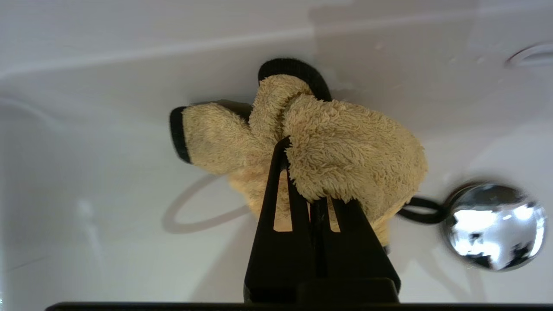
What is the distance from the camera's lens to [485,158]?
204mm

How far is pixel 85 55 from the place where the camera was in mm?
171

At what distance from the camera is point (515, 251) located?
19.5cm

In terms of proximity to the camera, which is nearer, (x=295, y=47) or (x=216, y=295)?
(x=295, y=47)

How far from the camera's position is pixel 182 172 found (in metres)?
0.230

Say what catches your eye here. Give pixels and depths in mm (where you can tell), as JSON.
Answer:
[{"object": "drain plug", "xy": [494, 226], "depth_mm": 198}, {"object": "towel", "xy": [346, 150]}, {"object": "basin floor", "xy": [108, 172]}]

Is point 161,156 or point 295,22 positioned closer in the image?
point 295,22

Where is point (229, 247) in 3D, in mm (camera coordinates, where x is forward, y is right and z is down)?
(232, -37, 73)

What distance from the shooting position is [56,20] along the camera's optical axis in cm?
17.5

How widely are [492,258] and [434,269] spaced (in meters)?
0.039

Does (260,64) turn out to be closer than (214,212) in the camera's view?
Yes

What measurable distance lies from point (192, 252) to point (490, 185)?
231mm

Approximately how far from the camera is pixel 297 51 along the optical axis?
157 mm

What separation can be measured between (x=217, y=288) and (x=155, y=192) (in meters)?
0.092

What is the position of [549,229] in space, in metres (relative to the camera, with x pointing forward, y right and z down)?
(0.193, 0.191, 0.049)

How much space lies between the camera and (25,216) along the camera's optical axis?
22.8 centimetres

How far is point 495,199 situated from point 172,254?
24.7 cm

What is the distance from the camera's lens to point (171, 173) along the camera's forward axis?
227 millimetres
